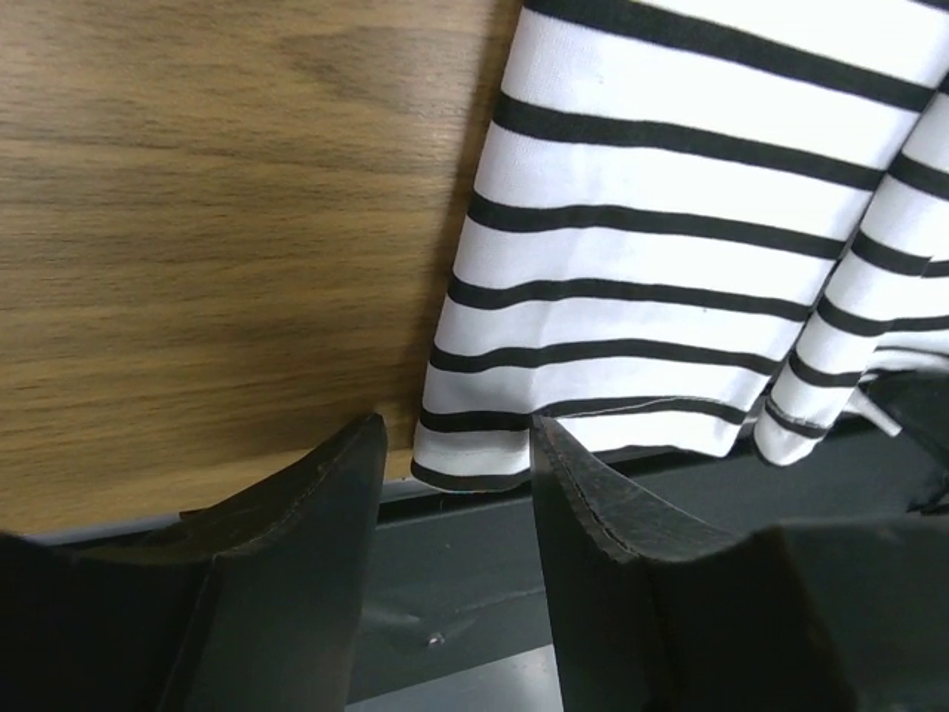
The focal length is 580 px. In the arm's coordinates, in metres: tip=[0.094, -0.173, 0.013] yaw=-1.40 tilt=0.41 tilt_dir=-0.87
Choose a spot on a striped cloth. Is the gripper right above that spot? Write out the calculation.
Striped cloth: pixel (697, 159)
Where the gripper would land: (455, 427)
Error right in the picture ≈ 0.056 m
Error up in the picture ≈ 0.062 m
Picture right, in the arm's axes = (cos(yaw), sin(yaw)) = (cos(-1.40), sin(-1.40)) = (0.170, -0.985)
Picture up, in the arm's axes = (-sin(yaw), cos(yaw)) = (0.985, 0.170)
Move = error right · picture right + error up · picture up = 0.056 · (0.170, -0.985) + 0.062 · (0.985, 0.170) = (0.071, -0.045) m
Target = tip + move = (0.094, -0.173) + (0.071, -0.045) = (0.165, -0.218) m
Length of the move = √(0.071² + (-0.045)²) = 0.084 m
Lined up (within 0.02 m)? 0.084 ≥ 0.02, so no
